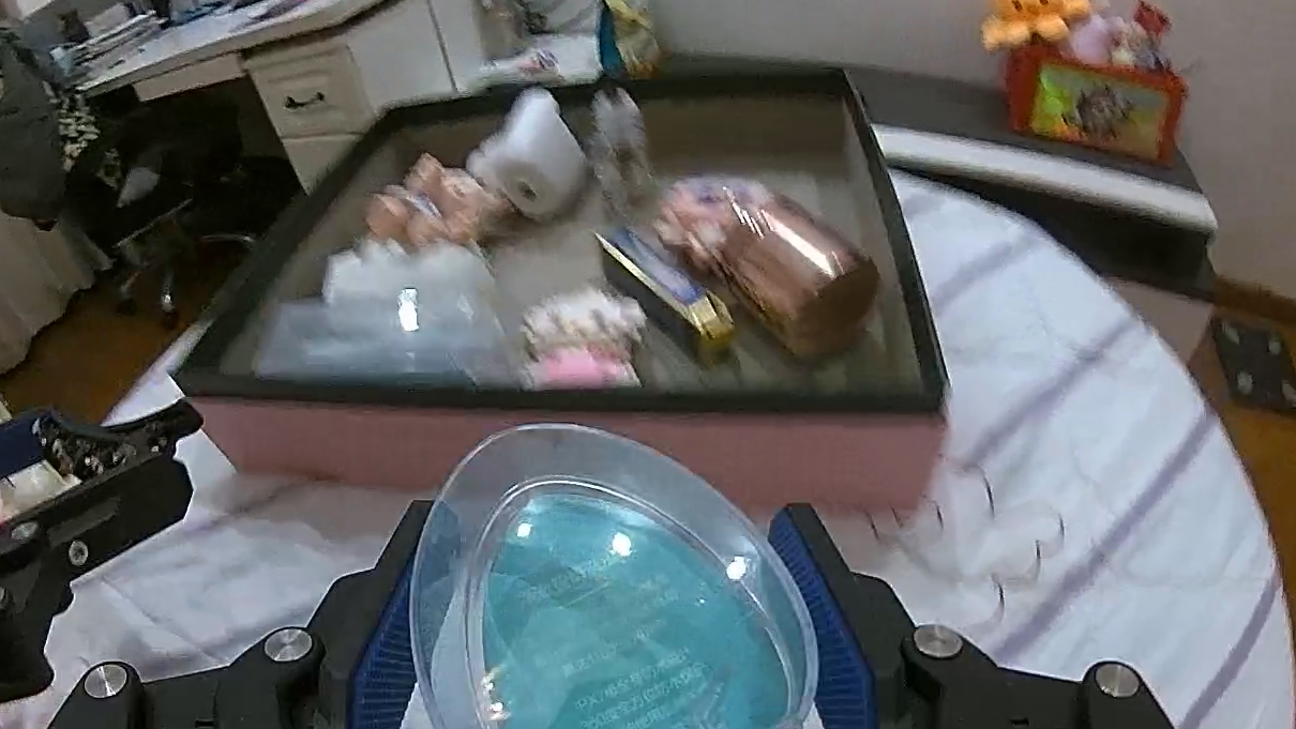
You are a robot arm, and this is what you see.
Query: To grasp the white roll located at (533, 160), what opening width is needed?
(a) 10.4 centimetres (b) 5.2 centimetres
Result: (b) 5.2 centimetres
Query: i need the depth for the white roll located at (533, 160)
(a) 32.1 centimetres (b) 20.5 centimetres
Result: (a) 32.1 centimetres
